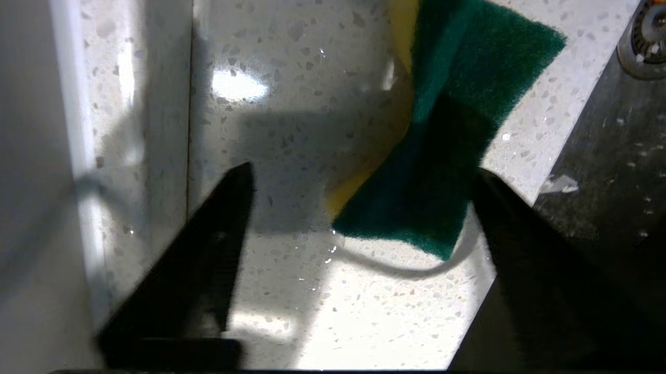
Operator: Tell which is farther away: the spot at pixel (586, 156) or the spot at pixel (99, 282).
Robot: the spot at pixel (586, 156)
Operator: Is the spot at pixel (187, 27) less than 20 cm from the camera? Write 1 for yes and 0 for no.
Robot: 1
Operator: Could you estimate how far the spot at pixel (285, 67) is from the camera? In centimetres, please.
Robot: about 12.0 cm
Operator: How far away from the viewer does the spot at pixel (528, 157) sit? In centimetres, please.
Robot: about 14.4 cm
